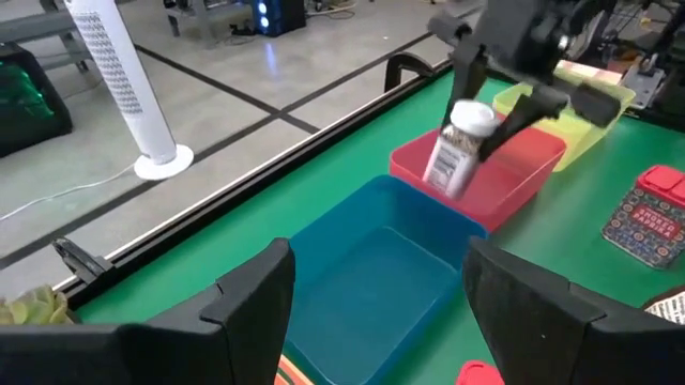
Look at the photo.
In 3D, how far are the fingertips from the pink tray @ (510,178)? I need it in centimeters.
44.5
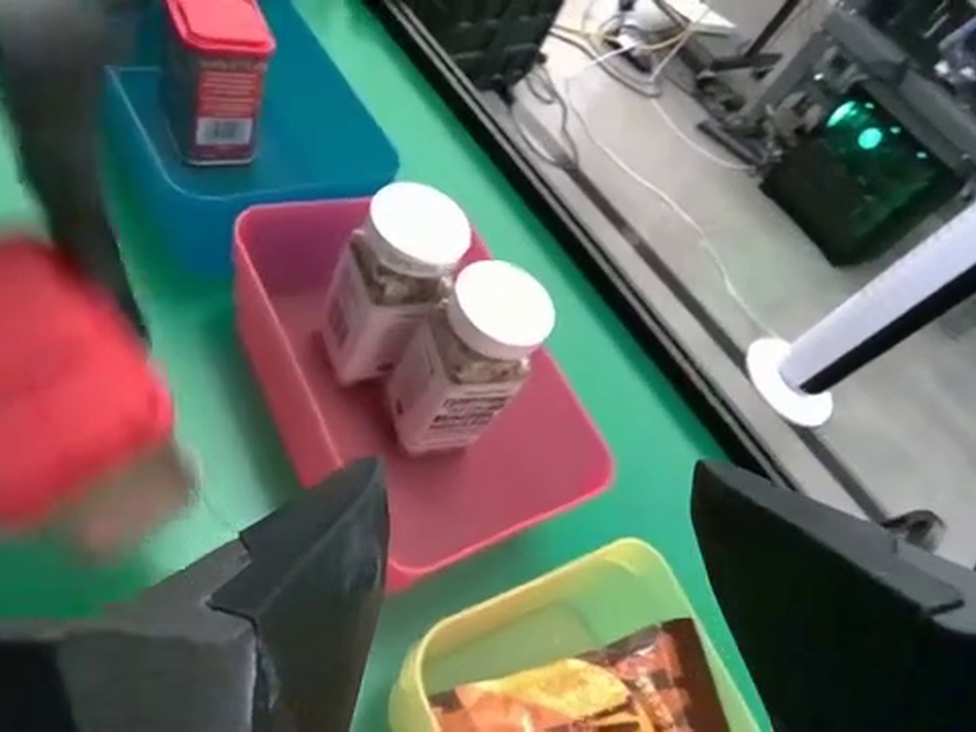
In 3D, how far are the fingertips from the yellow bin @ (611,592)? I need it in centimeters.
23.0
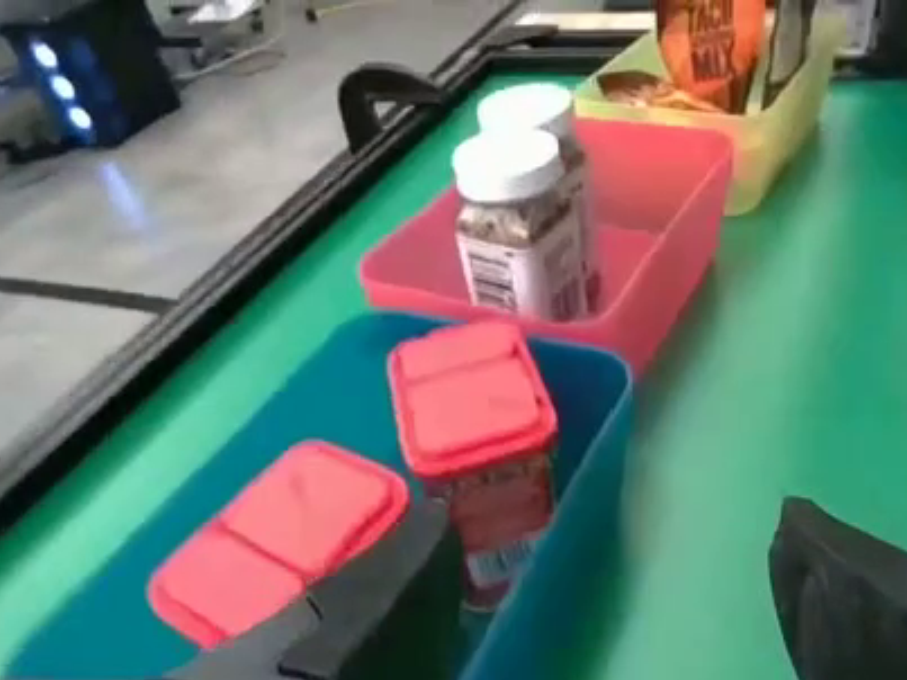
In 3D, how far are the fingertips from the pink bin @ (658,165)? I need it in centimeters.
39.5
